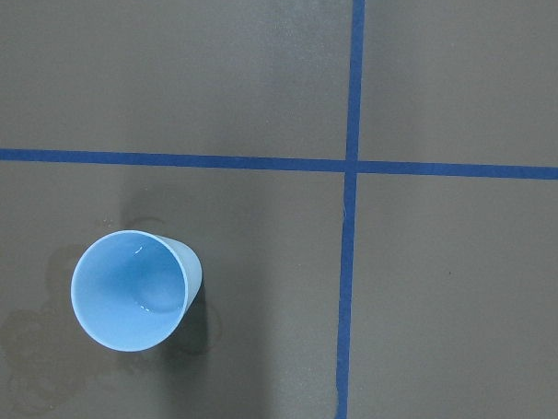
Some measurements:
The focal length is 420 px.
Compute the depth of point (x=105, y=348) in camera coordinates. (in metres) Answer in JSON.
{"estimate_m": 0.357}
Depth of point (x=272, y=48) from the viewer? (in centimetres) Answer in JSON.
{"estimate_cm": 35.1}
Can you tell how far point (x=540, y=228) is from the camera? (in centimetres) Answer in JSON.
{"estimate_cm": 33.9}
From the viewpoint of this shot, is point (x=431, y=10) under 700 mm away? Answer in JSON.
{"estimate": true}
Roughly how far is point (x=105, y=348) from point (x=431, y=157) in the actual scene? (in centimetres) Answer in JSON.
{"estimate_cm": 31.3}
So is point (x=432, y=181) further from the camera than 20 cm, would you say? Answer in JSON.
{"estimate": true}
